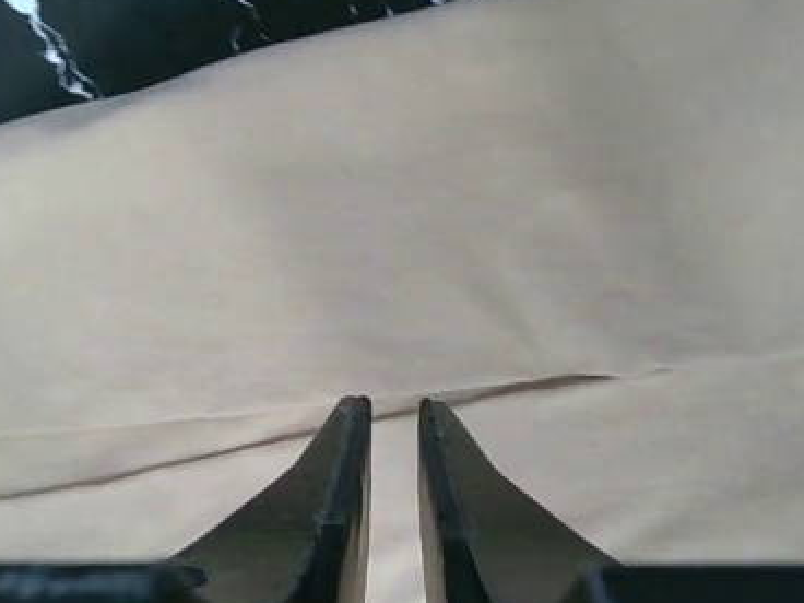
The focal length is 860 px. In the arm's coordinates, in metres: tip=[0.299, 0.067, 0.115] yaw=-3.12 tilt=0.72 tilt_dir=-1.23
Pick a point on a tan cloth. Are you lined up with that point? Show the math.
Tan cloth: at (671, 171)
Going straight down, the gripper lands at: (492, 312)
Offset right in the image ≈ 0.047 m
Offset up in the image ≈ 0.040 m
Image right, in the arm's axes = (cos(yaw), sin(yaw)) = (cos(-3.12), sin(-3.12)) = (-1.000, -0.022)
Image up, in the arm's axes = (-sin(yaw), cos(yaw)) = (0.022, -1.000)
Move = offset right × image right + offset up × image up = 0.047 × (-1.000, -0.022) + 0.040 × (0.022, -1.000) = (-0.046, -0.041) m
Target = tip + move = (0.299, 0.067) + (-0.046, -0.041) = (0.253, 0.026) m
Length of the move = √((-0.046)² + (-0.041)²) = 0.062 m
Lined up (within 0.02 m)? 0.062 ≥ 0.02, so no
